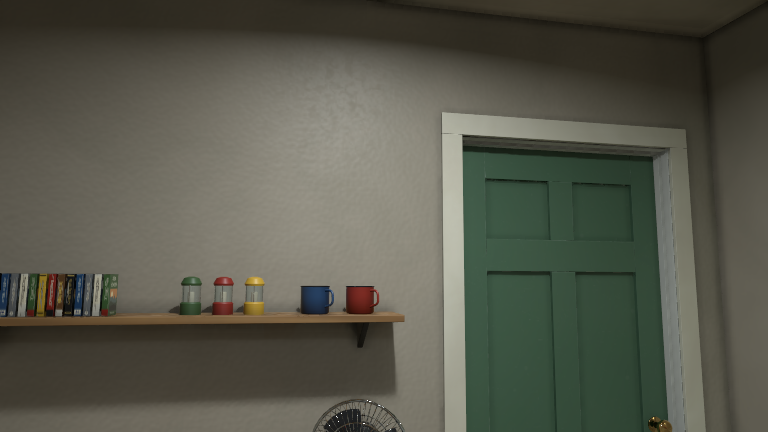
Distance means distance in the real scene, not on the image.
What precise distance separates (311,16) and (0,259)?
1151 millimetres

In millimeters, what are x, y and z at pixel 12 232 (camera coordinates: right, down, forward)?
(-1030, 46, 1464)

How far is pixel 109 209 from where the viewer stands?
59.86 inches

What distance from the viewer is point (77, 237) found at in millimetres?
1495

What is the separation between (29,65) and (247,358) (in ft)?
3.465

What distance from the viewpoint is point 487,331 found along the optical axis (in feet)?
5.804

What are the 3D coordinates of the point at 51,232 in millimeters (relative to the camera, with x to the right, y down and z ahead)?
(-934, 46, 1483)

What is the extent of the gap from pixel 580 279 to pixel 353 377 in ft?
2.879

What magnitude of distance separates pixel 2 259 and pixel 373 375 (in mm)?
1093

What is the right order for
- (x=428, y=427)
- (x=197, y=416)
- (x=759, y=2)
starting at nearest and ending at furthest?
1. (x=197, y=416)
2. (x=428, y=427)
3. (x=759, y=2)

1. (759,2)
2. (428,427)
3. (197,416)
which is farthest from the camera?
(759,2)

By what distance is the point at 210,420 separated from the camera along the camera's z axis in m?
1.507

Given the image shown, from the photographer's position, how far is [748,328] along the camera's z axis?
1781mm

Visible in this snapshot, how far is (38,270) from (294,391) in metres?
0.792

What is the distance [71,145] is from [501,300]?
1.422 metres

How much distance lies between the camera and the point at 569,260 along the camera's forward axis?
1.860m

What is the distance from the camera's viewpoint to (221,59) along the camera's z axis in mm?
1636

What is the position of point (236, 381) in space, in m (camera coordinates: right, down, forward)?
(-0.428, 0.481, 1.533)

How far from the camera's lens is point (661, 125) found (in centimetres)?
192.7

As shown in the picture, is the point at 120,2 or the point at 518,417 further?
the point at 518,417

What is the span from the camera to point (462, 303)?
1682 mm

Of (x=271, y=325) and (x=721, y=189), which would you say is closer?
(x=271, y=325)

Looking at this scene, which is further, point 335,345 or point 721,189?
point 721,189
